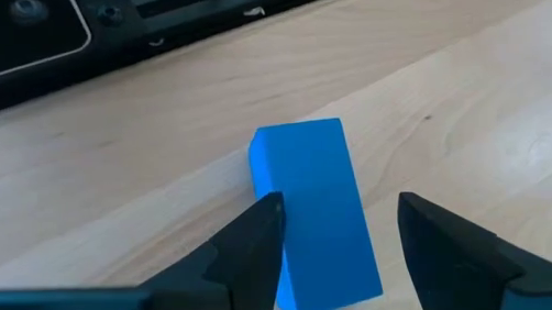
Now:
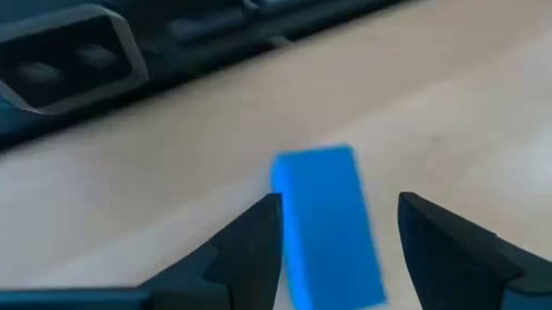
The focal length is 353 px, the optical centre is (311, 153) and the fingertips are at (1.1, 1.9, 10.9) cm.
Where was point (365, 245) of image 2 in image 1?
[358, 234]
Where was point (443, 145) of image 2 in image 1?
[434, 125]
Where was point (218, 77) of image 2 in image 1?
[188, 49]
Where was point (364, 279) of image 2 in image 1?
[358, 272]
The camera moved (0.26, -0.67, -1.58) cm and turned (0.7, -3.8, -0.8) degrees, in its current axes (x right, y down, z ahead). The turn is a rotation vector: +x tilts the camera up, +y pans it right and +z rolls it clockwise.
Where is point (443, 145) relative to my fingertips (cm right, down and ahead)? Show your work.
Same point in image 1: (434, 125)
Lens distortion: small
Corrected for the turn = (434, 125) rotated by (-0.7, 3.8, 0.8) degrees = (461, 131)
Shift in x = 461 − 443 = 18 px
Pixels from centre = 461 − 311 = 150 px
Depth = (focal length × move right − pixels from centre × move ahead) / shift = (353 × 0.26 − 150 × (-1.58)) / 18 = (91.78 − (-237)) / 18 = 328.78 / 18 = 18.3 cm
Right of the camera = (x − centre x) × depth / focal length = (443 − 311) × 18.3 / 353 = 6.8 cm
Down from the camera = (y − centre y) × depth / focal length = (145 − 153) × 18.3 / 353 = -0.4 cm
Offset = (right, down, depth) − fingertips = (6.8, -0.4, 18.3) − (1.1, 1.9, 10.9) = (5.7, -2.3, 7.4) cm
If I closed now, would that point be between the fingertips? no
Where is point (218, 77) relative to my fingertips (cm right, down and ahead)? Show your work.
Same point in image 1: (188, 49)
Lens distortion: small
Corrected for the turn = (188, 49) rotated by (-0.7, 3.8, 0.8) degrees = (215, 54)
Shift in y = 54 − 77 = -23 px
Pixels from centre = 54 − 153 = -99 px
Depth = (focal length × move down − pixels from centre × move ahead) / shift = (353 × (-0.67) − (-99) × (-1.58)) / (-23) = (-236.51 − 156.42) / (-23) = -392.93 / (-23) = 17.1 cm
Right of the camera = (x − centre x) × depth / focal length = (218 − 311) × 17.1 / 353 = -4.5 cm
Down from the camera = (y − centre y) × depth / focal length = (77 − 153) × 17.1 / 353 = -3.7 cm
Offset = (right, down, depth) − fingertips = (-4.5, -3.7, 17.1) − (1.1, 1.9, 10.9) = (-5.6, -5.6, 6.2) cm
If I closed now, would that point be between the fingertips? no
